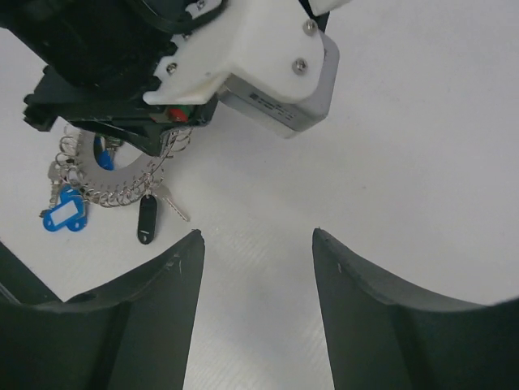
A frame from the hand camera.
Assuming x increases rightward, does the silver key at (163, 192) have a larger x-coordinate than the image's centre pixel? no
Where would the silver key at (163, 192) land, bottom or top, once the image is given a quarter-turn clockwise? top
